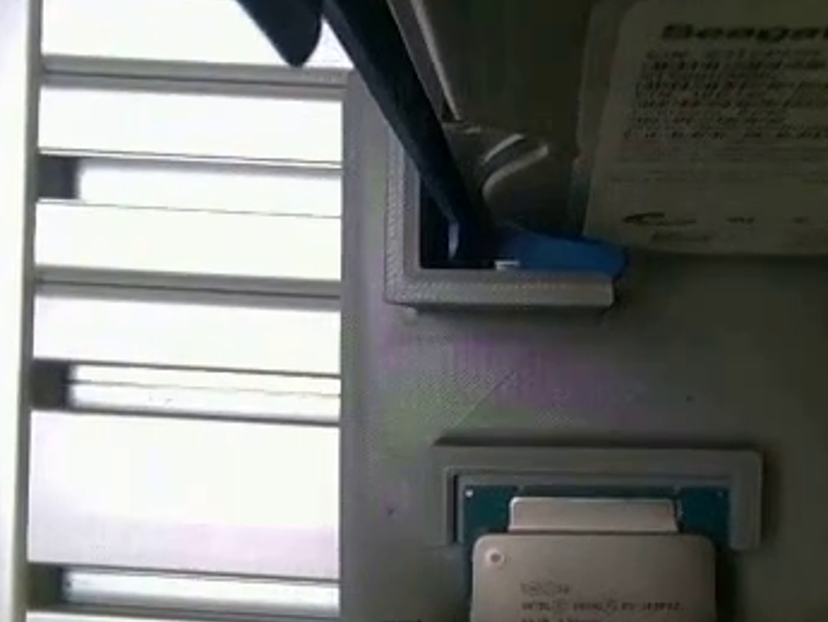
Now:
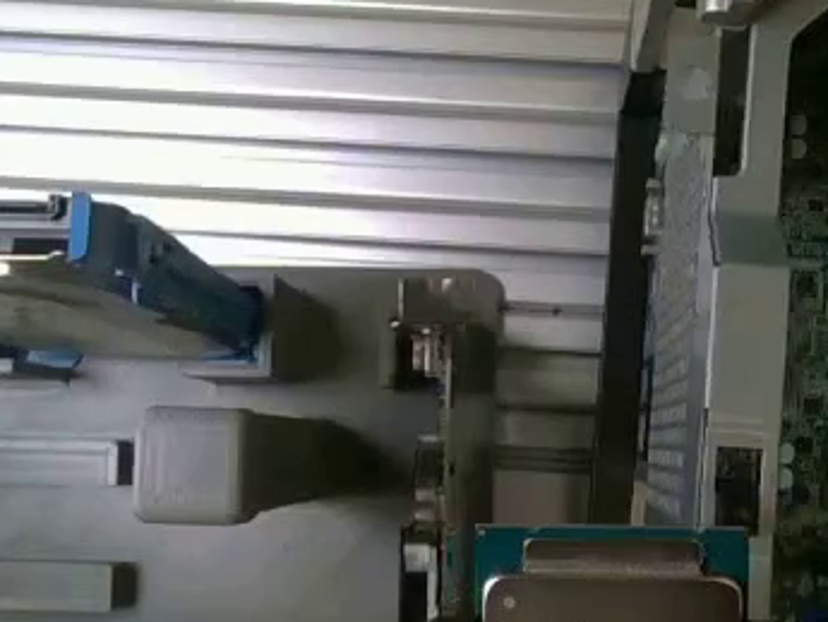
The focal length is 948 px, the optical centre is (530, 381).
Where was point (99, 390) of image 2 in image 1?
[680, 333]
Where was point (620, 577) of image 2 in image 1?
moved
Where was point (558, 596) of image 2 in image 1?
moved
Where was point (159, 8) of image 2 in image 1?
out of view
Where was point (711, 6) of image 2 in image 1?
out of view
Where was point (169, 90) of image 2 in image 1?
out of view
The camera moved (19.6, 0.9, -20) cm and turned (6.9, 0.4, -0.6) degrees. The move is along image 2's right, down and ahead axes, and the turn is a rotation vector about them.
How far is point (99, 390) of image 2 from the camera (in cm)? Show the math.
Same point in image 1: (680, 333)
Lens distortion: small
With the camera's turn undone = (680, 333) rotated by (-6.9, -0.4, 0.6) degrees = (673, 449)
Disparity in x = 673 − 99 = 574 px
Pixels from centre = 673 − 530 = 143 px
Depth = (focal length × move right − pixels from centre × move ahead) ÷ disparity = (948 × 19.6 − 143 × (-20)) ÷ 574 = (18580.8 − (-2860)) ÷ 574 = 21440.8 ÷ 574 = 37.4 cm
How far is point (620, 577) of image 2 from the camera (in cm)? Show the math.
Same point in image 1: it moved, so can't triangulate
Depth ≈ 13.7 cm
